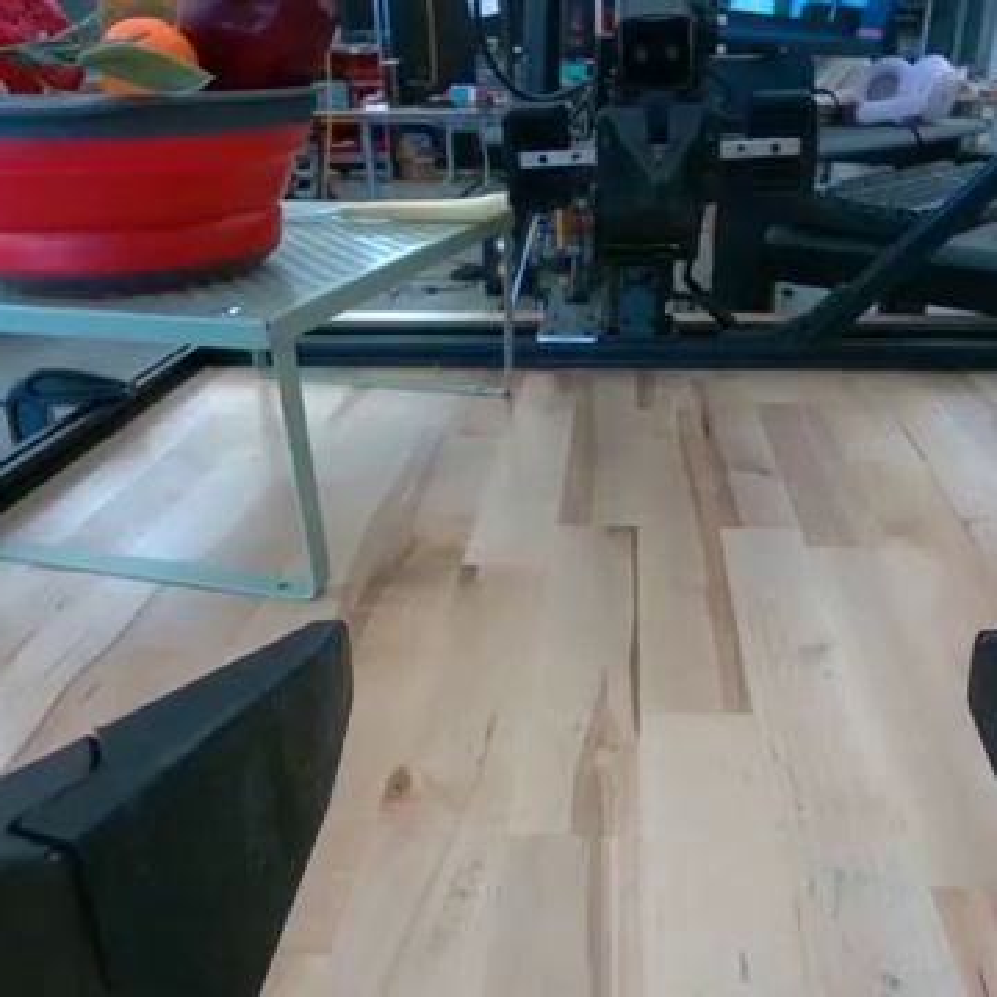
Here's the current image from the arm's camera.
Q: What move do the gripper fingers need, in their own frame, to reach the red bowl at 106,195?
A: left by 8.8 inches, up by 2.0 inches and forward by 12.6 inches
